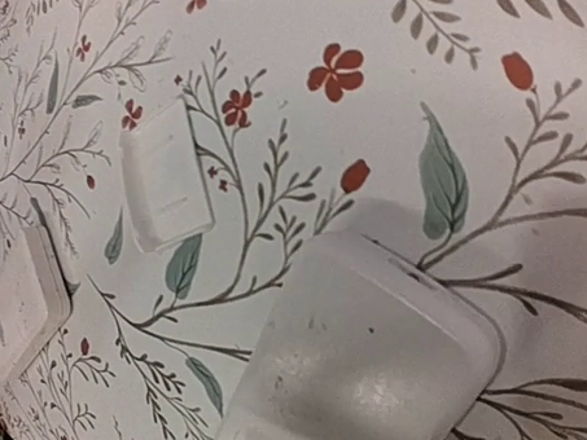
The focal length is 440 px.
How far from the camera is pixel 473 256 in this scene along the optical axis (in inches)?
3.83

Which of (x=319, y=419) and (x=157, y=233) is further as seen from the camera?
(x=157, y=233)

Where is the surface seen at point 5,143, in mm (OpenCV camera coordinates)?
(-197, -56, 258)

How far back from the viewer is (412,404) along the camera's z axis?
0.290ft

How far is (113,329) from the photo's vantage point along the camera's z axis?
7.24 inches

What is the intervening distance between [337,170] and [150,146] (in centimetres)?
7.5

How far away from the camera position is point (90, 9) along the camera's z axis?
0.189 meters

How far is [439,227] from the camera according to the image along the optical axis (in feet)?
0.334

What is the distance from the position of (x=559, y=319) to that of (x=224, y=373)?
0.107 metres

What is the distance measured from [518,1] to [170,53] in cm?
11.9

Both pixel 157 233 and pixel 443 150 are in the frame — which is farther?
pixel 157 233

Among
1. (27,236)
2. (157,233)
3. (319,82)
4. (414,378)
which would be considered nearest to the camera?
(414,378)

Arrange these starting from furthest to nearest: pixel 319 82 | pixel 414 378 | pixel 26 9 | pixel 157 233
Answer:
pixel 26 9 > pixel 157 233 > pixel 319 82 > pixel 414 378

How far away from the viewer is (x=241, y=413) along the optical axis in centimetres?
11.7

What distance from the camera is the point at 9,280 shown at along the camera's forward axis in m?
0.220

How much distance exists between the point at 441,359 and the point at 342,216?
0.047 m

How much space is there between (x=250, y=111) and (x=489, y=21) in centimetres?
7.4

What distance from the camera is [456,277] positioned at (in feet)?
0.327

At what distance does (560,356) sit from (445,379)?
30 millimetres

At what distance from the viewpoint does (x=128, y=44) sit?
0.169 m

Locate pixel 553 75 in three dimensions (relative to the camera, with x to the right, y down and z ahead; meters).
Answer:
(0.058, -0.033, 0.084)

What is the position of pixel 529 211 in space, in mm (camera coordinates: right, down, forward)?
(52, -3, 89)

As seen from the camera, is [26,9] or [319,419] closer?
[319,419]
